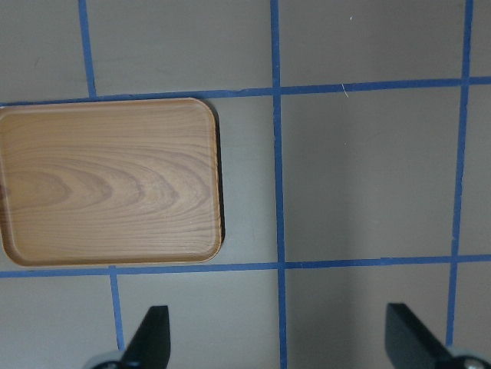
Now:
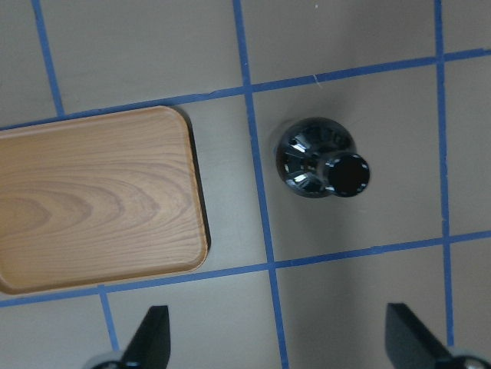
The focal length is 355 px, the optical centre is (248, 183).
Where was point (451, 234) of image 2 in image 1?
[460, 253]
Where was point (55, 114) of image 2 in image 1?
[87, 95]
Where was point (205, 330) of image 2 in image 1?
[208, 322]
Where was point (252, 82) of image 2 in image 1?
[281, 85]
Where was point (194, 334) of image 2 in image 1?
[197, 325]
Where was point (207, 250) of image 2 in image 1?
[220, 243]
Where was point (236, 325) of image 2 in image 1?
[239, 320]
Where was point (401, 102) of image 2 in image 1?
[424, 119]
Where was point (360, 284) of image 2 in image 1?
[365, 292]
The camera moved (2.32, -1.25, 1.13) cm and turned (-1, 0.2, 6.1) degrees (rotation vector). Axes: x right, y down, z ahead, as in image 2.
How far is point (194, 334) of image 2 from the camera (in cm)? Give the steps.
Same point in image 1: (197, 325)
Lens distortion: small
Corrected for the turn = (197, 325) rotated by (1, -0.2, -6.1) degrees = (211, 323)
Shift in x = 211 − 194 = 17 px
Pixels from centre = 211 − 248 = -37 px
Depth = (focal length × move right − pixels from centre × move ahead) ÷ shift = (355 × 2.32 − (-37) × 1.13) ÷ 17 = (823.6 − (-41.81)) ÷ 17 = 865.41 ÷ 17 = 50.9 cm
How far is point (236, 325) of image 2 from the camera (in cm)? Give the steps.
Same point in image 1: (239, 320)
Lens distortion: small
Corrected for the turn = (239, 320) rotated by (1, -0.2, -6.1) degrees = (252, 313)
Shift in x = 252 − 236 = 16 px
Pixels from centre = 252 − 248 = 4 px
Depth = (focal length × move right − pixels from centre × move ahead) ÷ shift = (355 × 2.32 − 4 × 1.13) ÷ 16 = (823.6 − 4.52) ÷ 16 = 819.08 ÷ 16 = 51.2 cm
